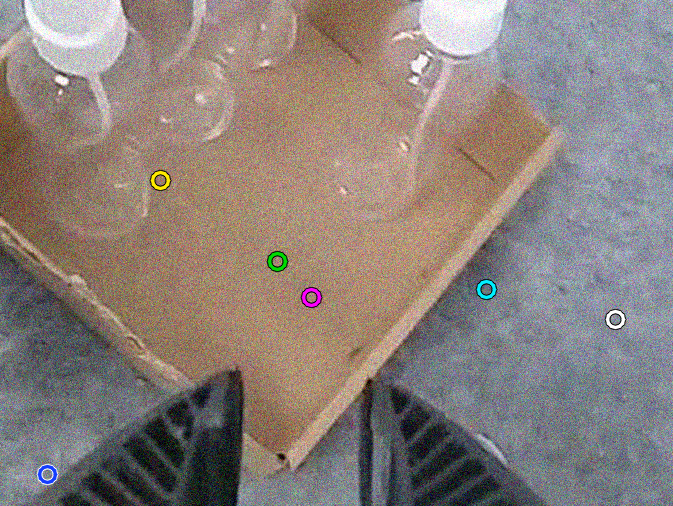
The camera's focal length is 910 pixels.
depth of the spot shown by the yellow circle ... 14.4 in.
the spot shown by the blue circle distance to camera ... 12.0 in.
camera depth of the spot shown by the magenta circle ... 14.0 in.
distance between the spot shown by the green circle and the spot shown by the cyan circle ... 3.7 in.
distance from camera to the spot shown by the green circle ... 14.2 in.
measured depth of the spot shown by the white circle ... 15.7 in.
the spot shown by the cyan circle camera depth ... 15.3 in.
